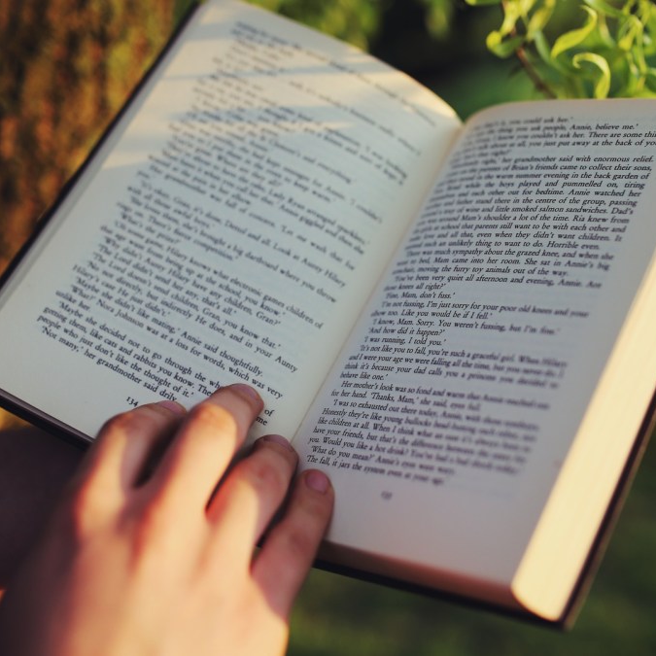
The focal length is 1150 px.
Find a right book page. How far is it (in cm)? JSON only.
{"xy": [520, 343], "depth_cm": 43.2}
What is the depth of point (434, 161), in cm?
53.6
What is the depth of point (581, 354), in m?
0.415
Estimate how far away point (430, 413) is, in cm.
43.3
